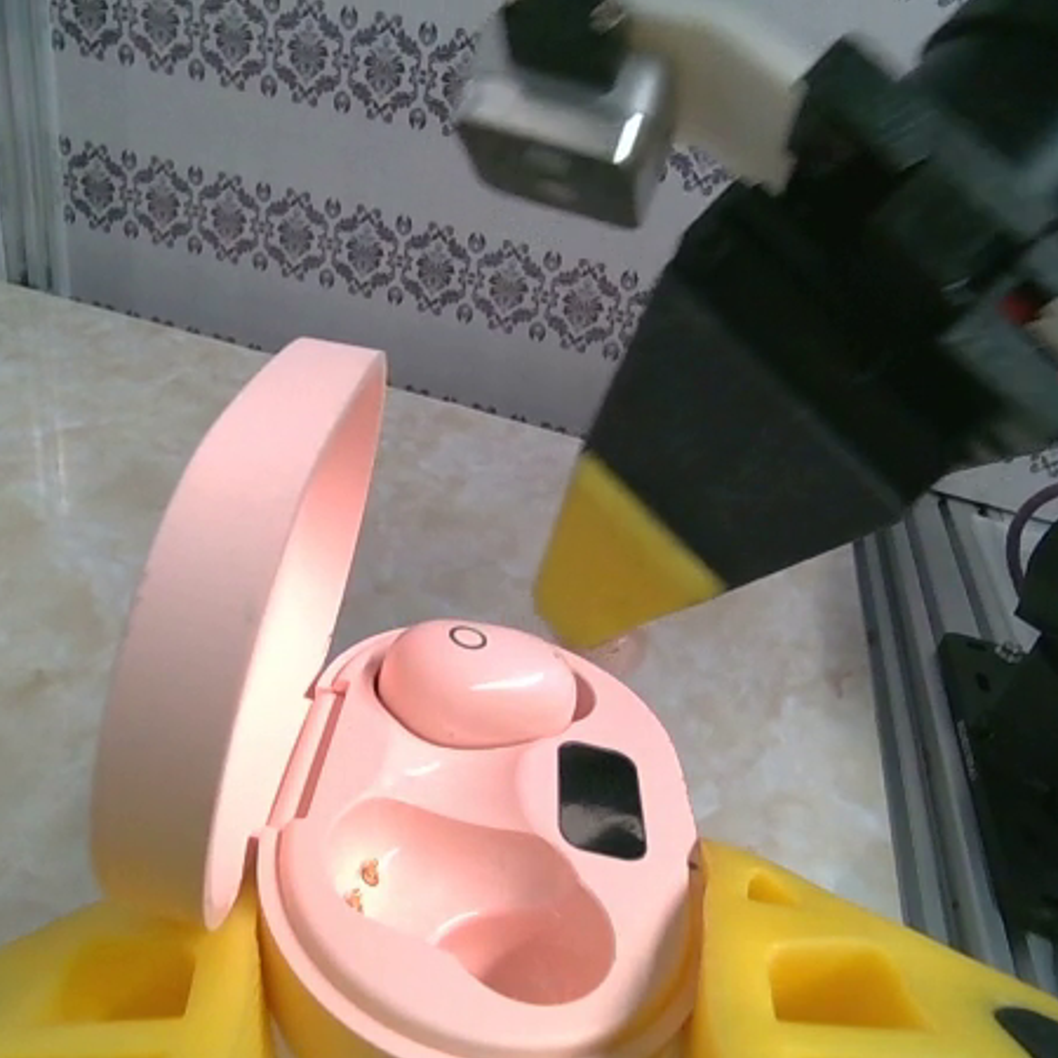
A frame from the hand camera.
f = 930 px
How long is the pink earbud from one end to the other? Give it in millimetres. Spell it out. twenty-two millimetres
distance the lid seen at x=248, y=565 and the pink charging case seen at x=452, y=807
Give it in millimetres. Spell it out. thirty-four millimetres
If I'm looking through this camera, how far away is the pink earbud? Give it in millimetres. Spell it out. one hundred millimetres
